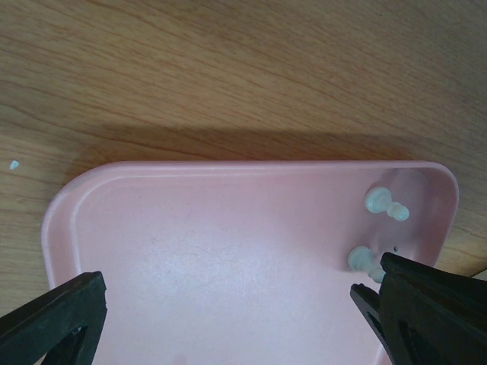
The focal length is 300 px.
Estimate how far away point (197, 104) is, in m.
0.13
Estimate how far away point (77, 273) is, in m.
0.14
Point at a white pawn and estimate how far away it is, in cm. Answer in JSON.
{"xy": [377, 201], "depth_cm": 16.8}
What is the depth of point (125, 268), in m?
0.15
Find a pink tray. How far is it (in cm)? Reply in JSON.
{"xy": [221, 256], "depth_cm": 15.9}
